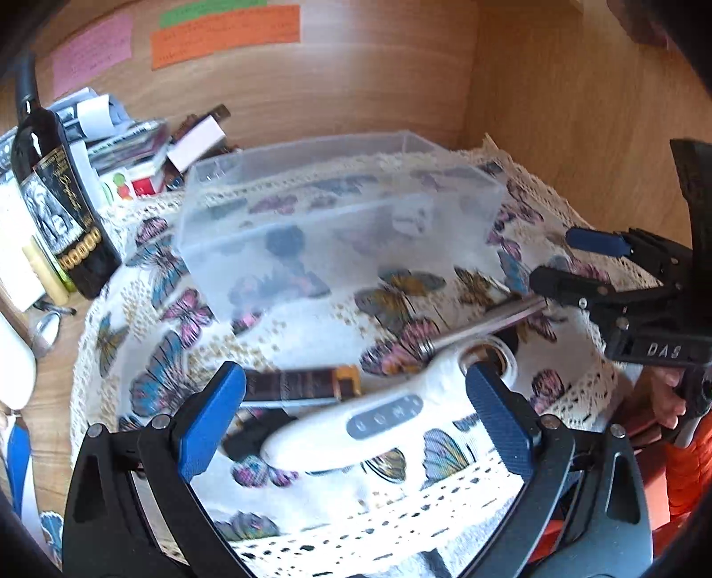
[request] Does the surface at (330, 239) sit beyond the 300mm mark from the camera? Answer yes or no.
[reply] No.
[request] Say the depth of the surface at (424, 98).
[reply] 379mm.
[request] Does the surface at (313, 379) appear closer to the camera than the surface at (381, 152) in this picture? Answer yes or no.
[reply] Yes.
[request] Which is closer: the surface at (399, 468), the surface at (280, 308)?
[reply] The surface at (399, 468).
